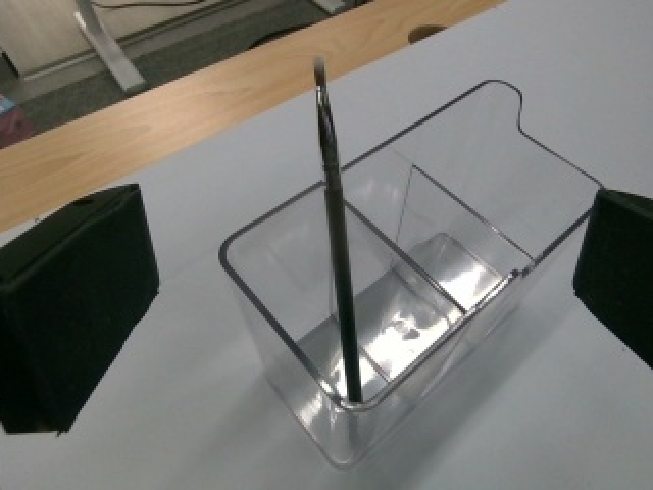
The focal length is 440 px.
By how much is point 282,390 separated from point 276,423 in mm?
24

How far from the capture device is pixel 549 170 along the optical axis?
6.84 inches

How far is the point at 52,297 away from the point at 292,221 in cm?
8.4

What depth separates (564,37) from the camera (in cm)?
36.7

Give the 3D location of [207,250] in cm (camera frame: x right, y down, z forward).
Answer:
(-6.6, 0.3, 24.8)

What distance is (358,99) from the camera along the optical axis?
324mm

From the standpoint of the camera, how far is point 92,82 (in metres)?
1.378

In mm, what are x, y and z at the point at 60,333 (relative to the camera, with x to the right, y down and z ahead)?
(-38, 13, 65)

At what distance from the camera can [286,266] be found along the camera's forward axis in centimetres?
15.8

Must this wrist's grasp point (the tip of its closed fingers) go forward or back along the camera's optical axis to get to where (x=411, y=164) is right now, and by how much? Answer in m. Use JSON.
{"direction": "forward", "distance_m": 0.062}

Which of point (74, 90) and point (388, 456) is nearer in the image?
point (388, 456)

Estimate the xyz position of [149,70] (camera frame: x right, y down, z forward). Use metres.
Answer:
(-0.559, -0.554, 1.418)

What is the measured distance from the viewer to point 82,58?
1449mm

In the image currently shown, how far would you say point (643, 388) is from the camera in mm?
203

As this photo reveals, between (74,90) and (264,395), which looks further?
(74,90)

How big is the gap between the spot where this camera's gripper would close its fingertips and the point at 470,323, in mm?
41

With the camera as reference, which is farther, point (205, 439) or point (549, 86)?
point (549, 86)

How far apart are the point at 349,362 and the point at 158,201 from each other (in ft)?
0.577

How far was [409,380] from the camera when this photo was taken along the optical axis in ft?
0.360

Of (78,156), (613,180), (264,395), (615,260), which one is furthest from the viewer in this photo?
(78,156)

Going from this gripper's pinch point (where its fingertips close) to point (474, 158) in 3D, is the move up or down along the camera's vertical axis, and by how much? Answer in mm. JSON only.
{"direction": "up", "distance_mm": 34}

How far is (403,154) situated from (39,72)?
5.350 feet

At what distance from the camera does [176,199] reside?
0.269m

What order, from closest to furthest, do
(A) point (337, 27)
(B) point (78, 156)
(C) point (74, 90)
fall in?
(B) point (78, 156), (A) point (337, 27), (C) point (74, 90)

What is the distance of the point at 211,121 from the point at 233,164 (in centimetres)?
7.4

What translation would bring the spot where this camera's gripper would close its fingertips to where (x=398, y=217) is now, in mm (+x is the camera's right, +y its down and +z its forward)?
(24, -8, 88)

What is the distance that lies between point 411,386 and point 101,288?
86mm
